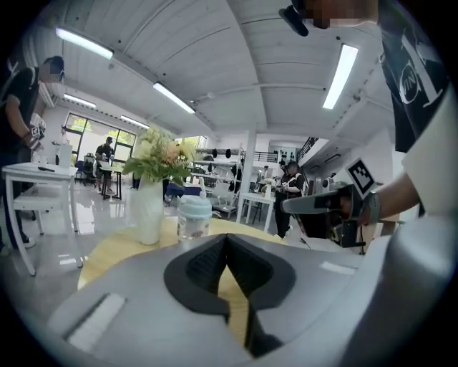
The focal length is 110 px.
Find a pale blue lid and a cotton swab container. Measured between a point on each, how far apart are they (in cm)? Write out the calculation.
Pale blue lid: at (195, 208), depth ≈ 26.1 cm
Cotton swab container: at (191, 228), depth ≈ 25.8 cm
Difference in the image plane ≈ 5.3 cm
Depth difference = 26.1 - 25.8 = 0.3 cm
Total distance = √(difference in the image plane² + depth difference²) = √(5.3² + 0.3²) = 5.3 cm
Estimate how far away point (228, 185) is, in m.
2.765
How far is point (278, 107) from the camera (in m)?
2.284
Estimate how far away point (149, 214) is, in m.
0.235
